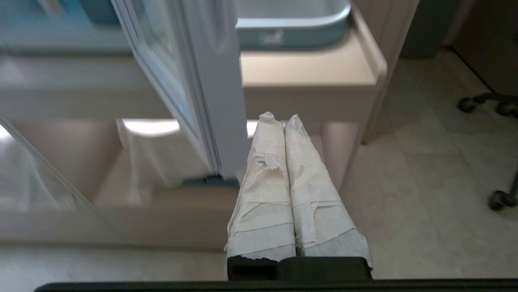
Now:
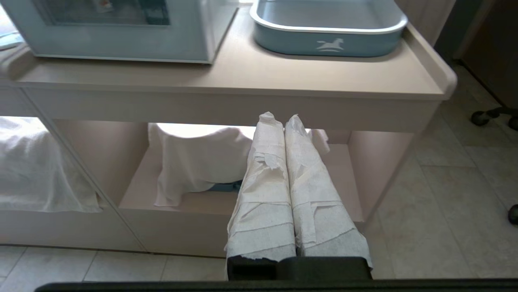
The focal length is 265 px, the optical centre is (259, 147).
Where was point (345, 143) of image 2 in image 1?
[318, 135]
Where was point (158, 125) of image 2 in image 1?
[125, 123]
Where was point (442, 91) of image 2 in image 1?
[375, 81]
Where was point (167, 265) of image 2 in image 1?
[150, 258]
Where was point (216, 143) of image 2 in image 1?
[180, 139]
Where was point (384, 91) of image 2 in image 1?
[319, 83]
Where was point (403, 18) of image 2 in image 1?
[346, 7]
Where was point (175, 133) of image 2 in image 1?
[142, 131]
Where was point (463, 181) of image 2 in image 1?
[446, 169]
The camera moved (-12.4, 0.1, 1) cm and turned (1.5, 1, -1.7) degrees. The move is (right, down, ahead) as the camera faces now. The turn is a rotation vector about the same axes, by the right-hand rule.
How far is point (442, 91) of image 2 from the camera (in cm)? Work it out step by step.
In image 1: (375, 81)
Lens distortion: small
Corrected for the turn = (375, 81) rotated by (-1.5, -1, 1.7) degrees = (371, 92)
Disparity in x = 371 − 442 = -71 px
Pixels from centre = 371 − 259 = 112 px
Depth = (focal length × move right − pixels from centre × move ahead) ÷ disparity = (265 × (-12.4) − 112 × 1) ÷ (-71) = (-3286 − 112) ÷ (-71) = -3398 ÷ (-71) = 47.9 cm
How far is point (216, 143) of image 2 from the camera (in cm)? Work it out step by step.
In image 1: (180, 139)
Lens distortion: small
Corrected for the turn = (180, 139) rotated by (-1.5, -1, 1.7) degrees = (175, 143)
Disparity in x = 175 − 216 = -41 px
Pixels from centre = 175 − 259 = -84 px
Depth = (focal length × move right − pixels from centre × move ahead) ÷ disparity = (265 × (-12.4) − (-84) × 1) ÷ (-41) = (-3286 − (-84)) ÷ (-41) = -3202 ÷ (-41) = 78.1 cm
